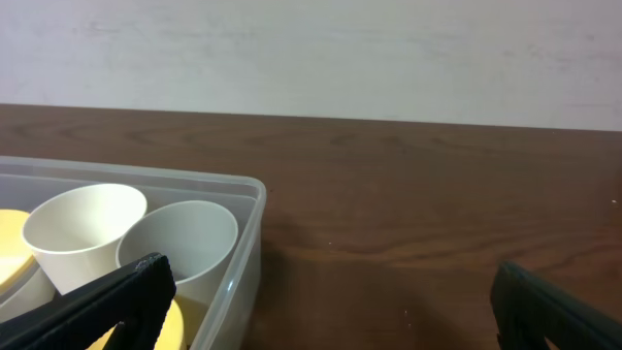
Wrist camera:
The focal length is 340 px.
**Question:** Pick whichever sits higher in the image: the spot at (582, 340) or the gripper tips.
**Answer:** the gripper tips

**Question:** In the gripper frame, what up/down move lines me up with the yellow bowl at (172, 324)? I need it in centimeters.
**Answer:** down by 7.6 cm

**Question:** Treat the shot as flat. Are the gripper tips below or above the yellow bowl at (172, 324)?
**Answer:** above

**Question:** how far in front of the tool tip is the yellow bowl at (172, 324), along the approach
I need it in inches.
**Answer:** 1.9 in

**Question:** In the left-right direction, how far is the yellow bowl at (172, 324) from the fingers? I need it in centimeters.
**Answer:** left by 8.0 cm

